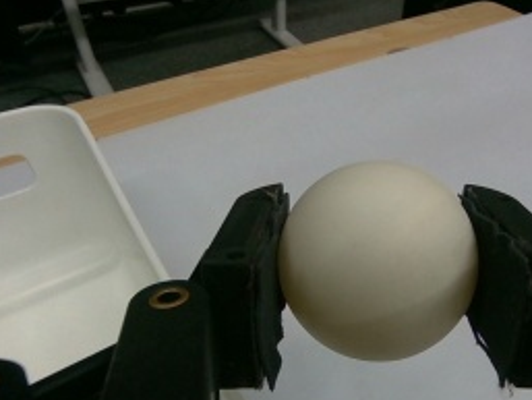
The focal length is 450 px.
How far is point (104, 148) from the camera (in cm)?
34.2
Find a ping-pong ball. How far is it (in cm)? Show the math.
Position in the image: (388, 305)
Opposite edges: (278, 261), (477, 261)
Size in pixels = 477 − 278 = 199 px
Physical size ≈ 3.8 cm
Distance from the camera = focal length × physical size ÷ size in pixels = 450 × 3.8 ÷ 199 = 8.6 cm
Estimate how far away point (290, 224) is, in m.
0.089
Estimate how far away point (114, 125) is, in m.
0.398
